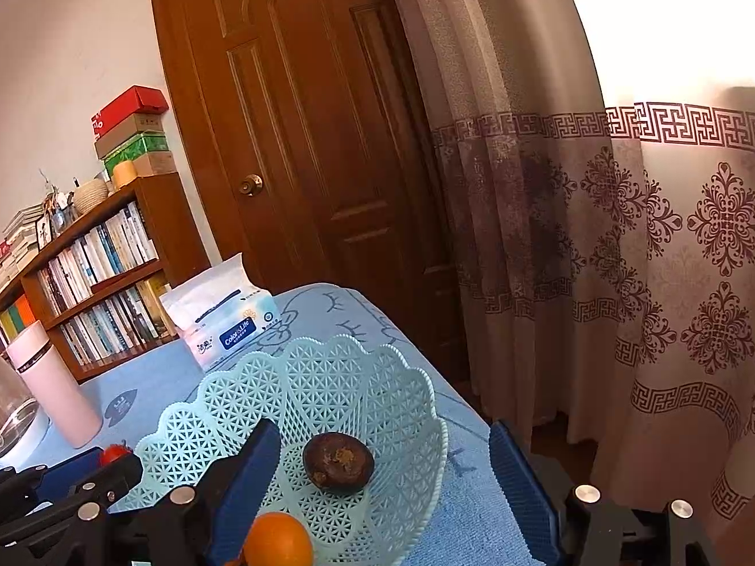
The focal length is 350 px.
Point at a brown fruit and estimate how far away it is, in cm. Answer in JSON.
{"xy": [338, 463], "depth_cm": 19.5}
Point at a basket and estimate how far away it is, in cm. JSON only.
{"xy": [397, 375], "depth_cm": 21.8}
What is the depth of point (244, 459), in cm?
8.7
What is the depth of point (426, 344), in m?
1.30
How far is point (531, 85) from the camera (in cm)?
53.7
